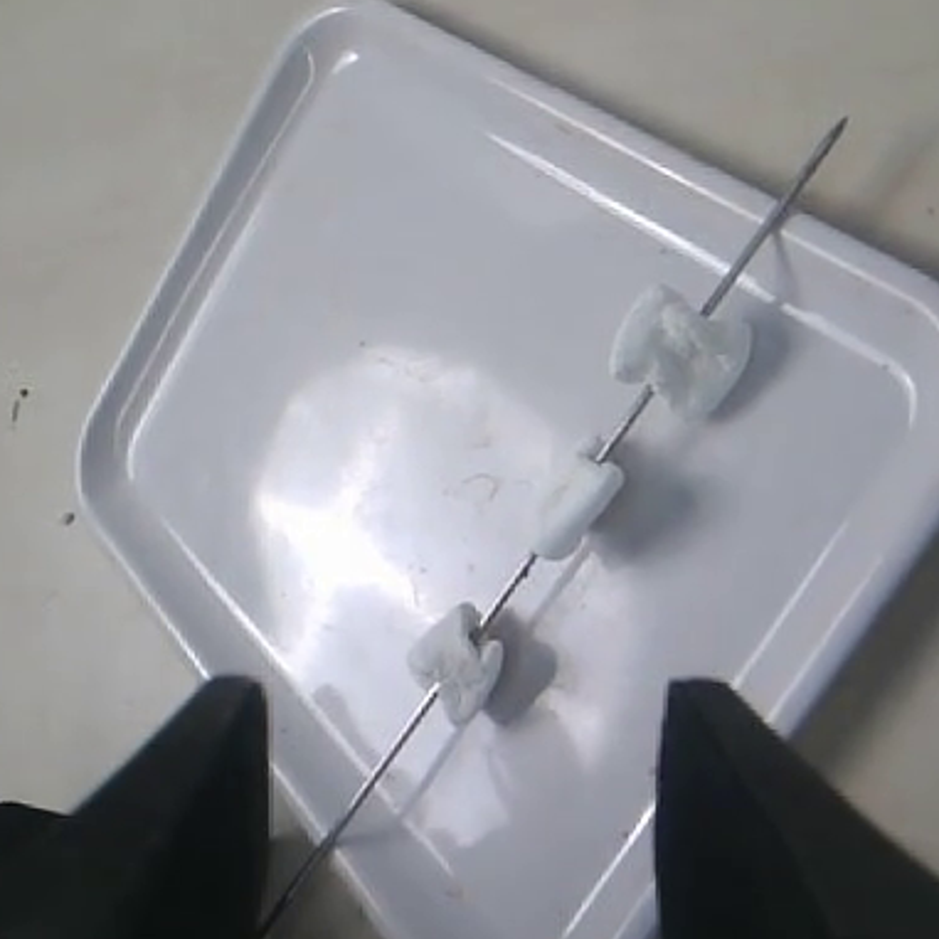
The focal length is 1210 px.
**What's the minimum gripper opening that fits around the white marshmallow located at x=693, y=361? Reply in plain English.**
For the white marshmallow located at x=693, y=361, the width is 2.0cm.

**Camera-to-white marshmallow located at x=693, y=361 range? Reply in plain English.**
The camera sees the white marshmallow located at x=693, y=361 at a depth of 27.6cm.

